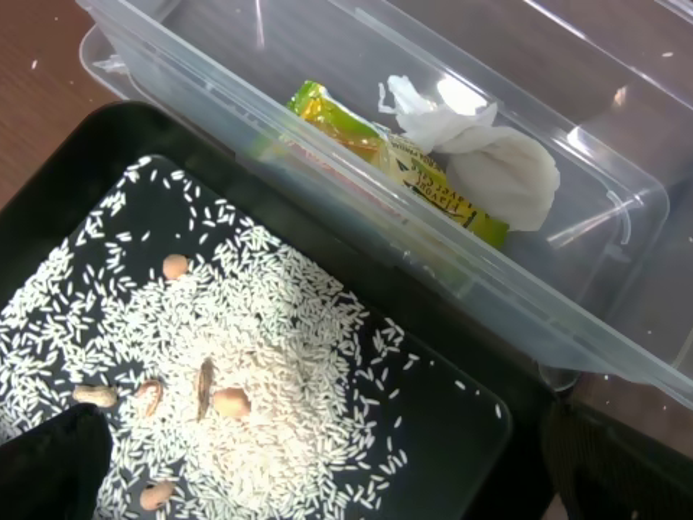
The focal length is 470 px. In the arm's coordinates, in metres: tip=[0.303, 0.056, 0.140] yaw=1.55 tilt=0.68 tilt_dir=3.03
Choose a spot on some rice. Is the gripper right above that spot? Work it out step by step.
Rice: at (247, 377)
Going straight down, the gripper lands at: (297, 392)
Error right in the picture ~ -0.025 m
Error up in the picture ~ 0.006 m
Picture right, in the arm's axes = (cos(yaw), sin(yaw)) = (cos(1.55), sin(1.55)) = (0.021, 1.000)
Picture up, in the arm's axes = (-sin(yaw), cos(yaw)) = (-1.000, 0.021)
Move = error right * picture right + error up * picture up = -0.025 * (0.021, 1.000) + 0.006 * (-1.000, 0.021) = (-0.007, -0.025) m
Goal = tip + move = (0.303, 0.056) + (-0.007, -0.025) = (0.296, 0.031) m
Distance to move = sqrt((-0.007)**2 + (-0.025)**2) = 0.026 m
Lined up (within 0.02 m)? 0.026 >= 0.02, so no
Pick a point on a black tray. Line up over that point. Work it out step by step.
Black tray: at (29, 202)
Going straight down, the gripper lands at: (297, 392)
Error right in the picture ~ -0.130 m
Error up in the picture ~ 0.086 m
Picture right, in the arm's axes = (cos(yaw), sin(yaw)) = (cos(1.55), sin(1.55)) = (0.021, 1.000)
Picture up, in the arm's axes = (-sin(yaw), cos(yaw)) = (-1.000, 0.021)
Move = error right * picture right + error up * picture up = -0.130 * (0.021, 1.000) + 0.086 * (-1.000, 0.021) = (-0.089, -0.128) m
Goal = tip + move = (0.303, 0.056) + (-0.089, -0.128) = (0.214, -0.072) m
Distance to move = sqrt((-0.089)**2 + (-0.128)**2) = 0.156 m
Already lined up (within 0.02 m)? 0.156 >= 0.02, so no
